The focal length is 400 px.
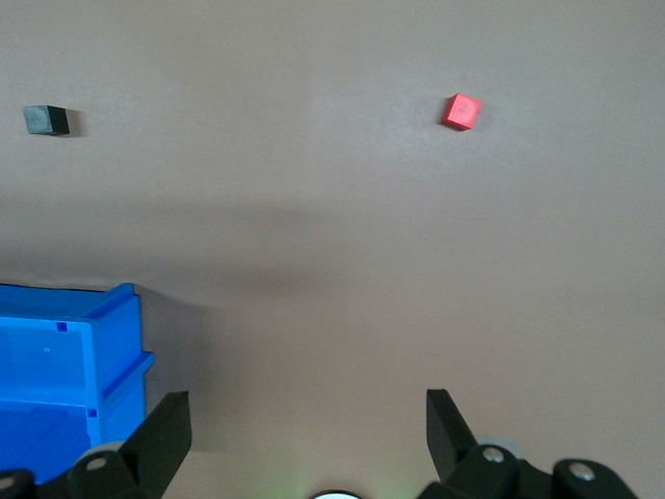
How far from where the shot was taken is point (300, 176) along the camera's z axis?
0.576 metres

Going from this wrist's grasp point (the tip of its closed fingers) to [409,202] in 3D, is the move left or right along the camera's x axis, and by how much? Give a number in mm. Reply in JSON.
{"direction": "right", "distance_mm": 118}

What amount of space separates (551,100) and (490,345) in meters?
0.362

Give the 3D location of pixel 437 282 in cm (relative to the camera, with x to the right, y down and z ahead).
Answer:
(15.3, 4.6, 60.0)

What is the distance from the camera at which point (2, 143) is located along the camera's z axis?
58.5 cm

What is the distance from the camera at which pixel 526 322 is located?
607 millimetres

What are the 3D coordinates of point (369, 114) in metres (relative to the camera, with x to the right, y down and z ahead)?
(0.047, -0.188, 0.553)

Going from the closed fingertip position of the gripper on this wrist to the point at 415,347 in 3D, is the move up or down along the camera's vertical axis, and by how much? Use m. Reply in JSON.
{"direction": "down", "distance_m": 0.090}

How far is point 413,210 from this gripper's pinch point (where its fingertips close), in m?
0.449

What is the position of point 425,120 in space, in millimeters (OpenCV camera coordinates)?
(124, -180, 551)

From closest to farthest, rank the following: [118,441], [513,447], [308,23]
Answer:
[308,23], [118,441], [513,447]

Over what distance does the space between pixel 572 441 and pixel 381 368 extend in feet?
1.098

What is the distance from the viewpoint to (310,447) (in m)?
0.672

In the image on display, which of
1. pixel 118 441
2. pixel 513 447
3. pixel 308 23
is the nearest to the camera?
pixel 308 23

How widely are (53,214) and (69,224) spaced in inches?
1.05

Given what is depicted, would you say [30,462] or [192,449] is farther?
[192,449]

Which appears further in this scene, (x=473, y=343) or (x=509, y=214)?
(x=473, y=343)

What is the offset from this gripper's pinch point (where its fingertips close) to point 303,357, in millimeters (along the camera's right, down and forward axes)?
(-38, 108, 473)

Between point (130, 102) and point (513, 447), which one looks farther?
point (513, 447)

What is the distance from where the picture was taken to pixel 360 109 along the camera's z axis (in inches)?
21.74

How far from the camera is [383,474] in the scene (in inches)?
26.63

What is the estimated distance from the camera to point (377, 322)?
61.8cm

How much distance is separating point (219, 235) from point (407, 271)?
0.936 ft

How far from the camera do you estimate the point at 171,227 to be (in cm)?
60.1

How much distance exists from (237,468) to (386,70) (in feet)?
2.226

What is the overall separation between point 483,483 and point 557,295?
0.584 metres

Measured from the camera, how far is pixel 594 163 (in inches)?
21.74
